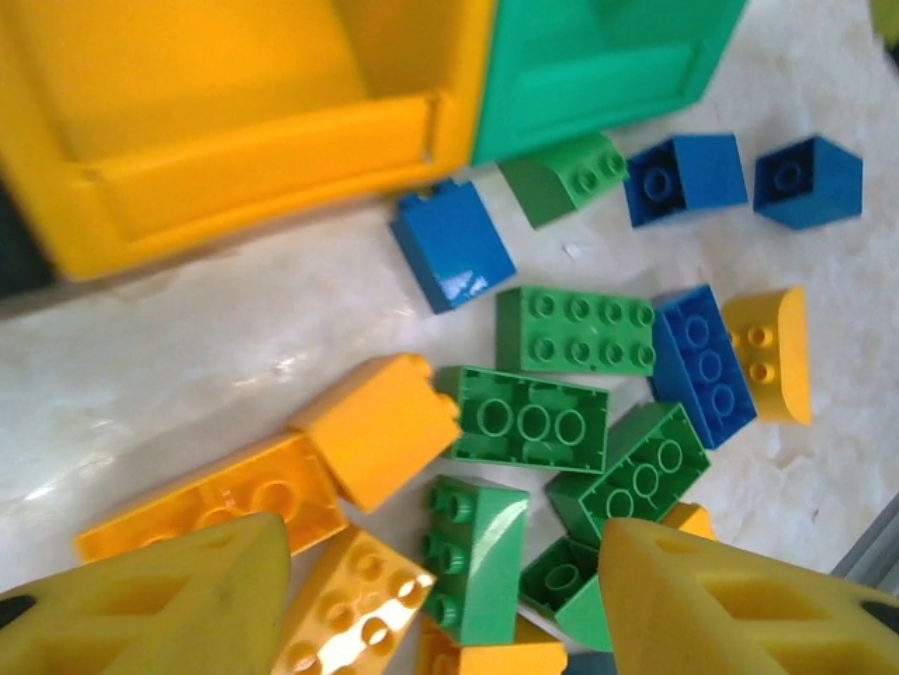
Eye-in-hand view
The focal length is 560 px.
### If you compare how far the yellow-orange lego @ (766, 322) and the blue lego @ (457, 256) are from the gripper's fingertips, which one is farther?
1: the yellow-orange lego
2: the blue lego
1

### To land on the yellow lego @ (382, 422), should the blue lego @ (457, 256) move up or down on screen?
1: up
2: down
2

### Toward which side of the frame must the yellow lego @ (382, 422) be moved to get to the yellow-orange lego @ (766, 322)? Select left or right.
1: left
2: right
2

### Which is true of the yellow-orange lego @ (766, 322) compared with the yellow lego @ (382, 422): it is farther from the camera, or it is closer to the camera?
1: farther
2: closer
1

